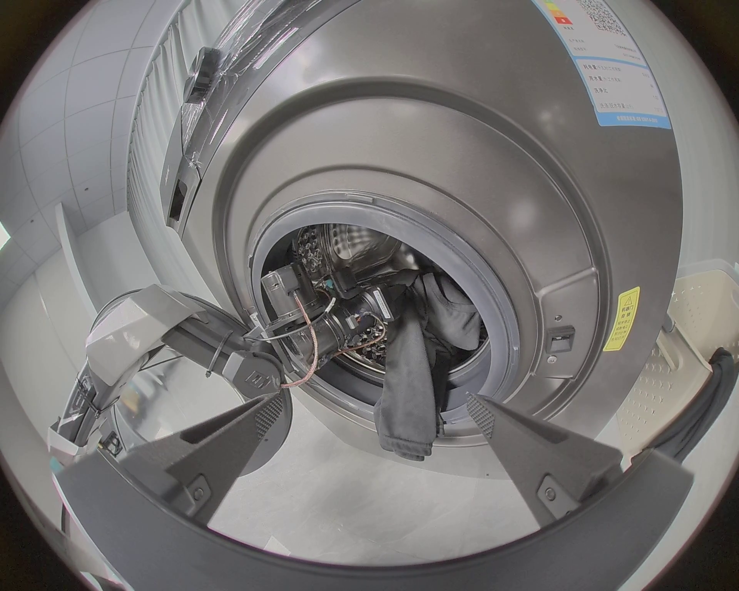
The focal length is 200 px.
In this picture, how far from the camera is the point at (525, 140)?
6.6 cm.
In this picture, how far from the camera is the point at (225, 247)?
23.3 cm.
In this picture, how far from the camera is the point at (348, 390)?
32.5 cm.
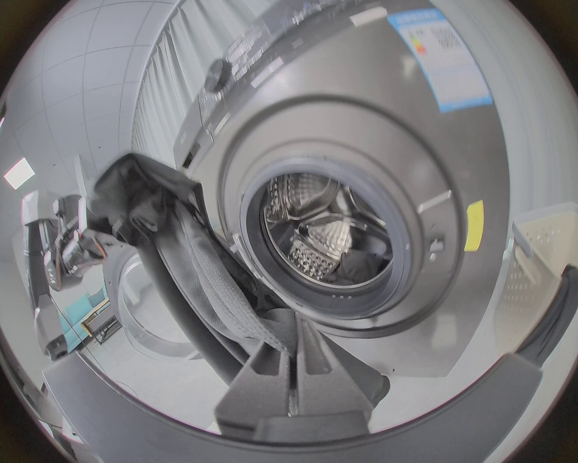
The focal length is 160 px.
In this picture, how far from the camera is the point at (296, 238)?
65.7 cm.
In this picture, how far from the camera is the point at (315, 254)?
61.5 cm.
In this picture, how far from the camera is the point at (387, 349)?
26.1 cm.
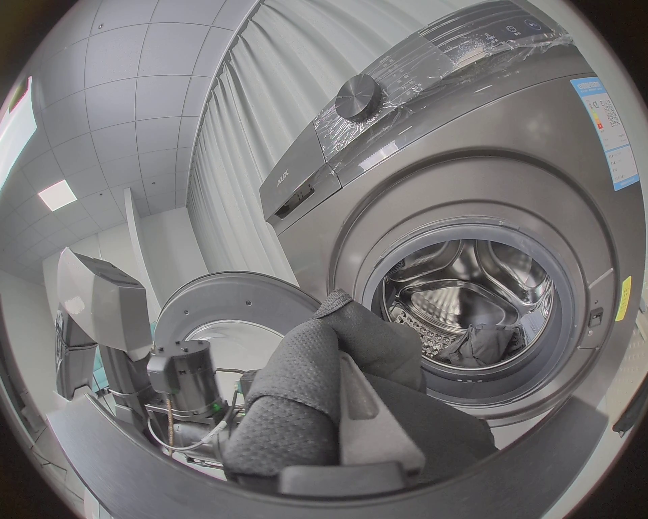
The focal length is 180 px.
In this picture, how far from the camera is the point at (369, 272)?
25.7 cm.
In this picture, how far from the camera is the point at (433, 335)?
46.8 cm.
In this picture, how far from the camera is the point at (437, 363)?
29.7 cm.
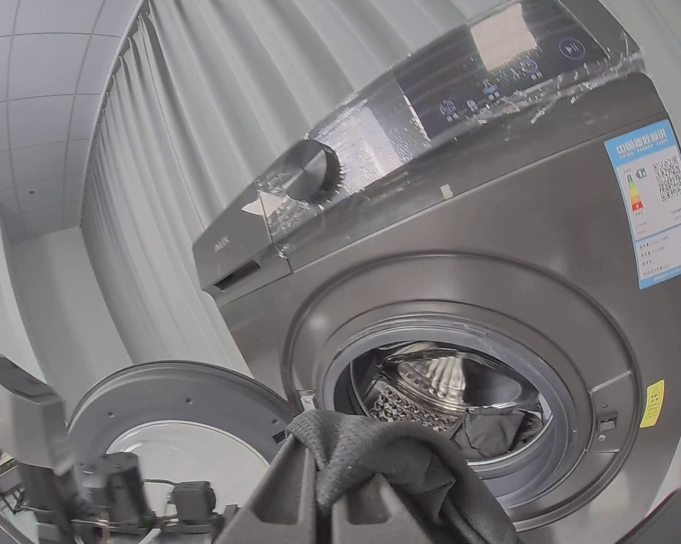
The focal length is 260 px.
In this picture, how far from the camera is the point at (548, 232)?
16.4 cm.
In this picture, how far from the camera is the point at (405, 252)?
22.5 cm.
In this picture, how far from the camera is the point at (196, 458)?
28.9 cm.
